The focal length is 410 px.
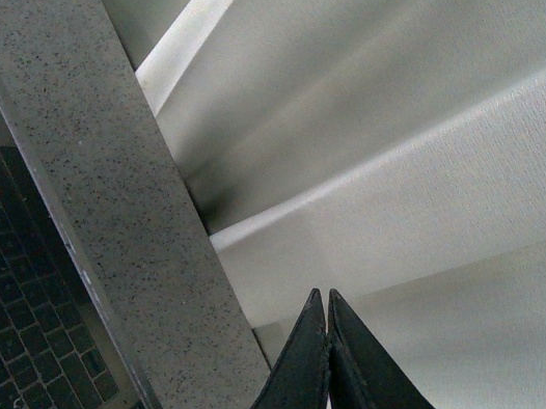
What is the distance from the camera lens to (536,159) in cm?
18.7

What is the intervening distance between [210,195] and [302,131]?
0.385 feet

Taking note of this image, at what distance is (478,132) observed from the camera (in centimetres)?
19.9

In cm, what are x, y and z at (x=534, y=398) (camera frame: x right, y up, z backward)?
(14.4, -10.7, -22.2)

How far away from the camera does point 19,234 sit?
27.7cm

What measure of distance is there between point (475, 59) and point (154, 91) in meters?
0.265

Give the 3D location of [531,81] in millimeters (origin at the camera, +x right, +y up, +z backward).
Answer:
(115, 55, -180)

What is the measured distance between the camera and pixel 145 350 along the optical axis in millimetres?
305

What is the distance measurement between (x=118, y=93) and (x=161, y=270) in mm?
162

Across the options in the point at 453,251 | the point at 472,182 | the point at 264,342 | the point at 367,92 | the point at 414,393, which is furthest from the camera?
the point at 264,342

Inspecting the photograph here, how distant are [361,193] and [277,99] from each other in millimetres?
125

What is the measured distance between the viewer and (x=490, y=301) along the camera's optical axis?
0.884 feet

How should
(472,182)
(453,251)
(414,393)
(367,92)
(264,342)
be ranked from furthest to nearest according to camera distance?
(264,342), (367,92), (453,251), (472,182), (414,393)

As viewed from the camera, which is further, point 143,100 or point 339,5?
point 143,100

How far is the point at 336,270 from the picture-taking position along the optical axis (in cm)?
28.7

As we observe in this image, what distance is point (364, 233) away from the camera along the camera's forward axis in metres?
0.260

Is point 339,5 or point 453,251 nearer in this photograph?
point 453,251

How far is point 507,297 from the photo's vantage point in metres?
0.261

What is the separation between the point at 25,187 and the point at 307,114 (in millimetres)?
217

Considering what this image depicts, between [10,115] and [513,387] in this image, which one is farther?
[10,115]

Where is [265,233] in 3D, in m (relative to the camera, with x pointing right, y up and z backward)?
(-0.006, -0.022, -0.323)

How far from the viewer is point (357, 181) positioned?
25.2cm
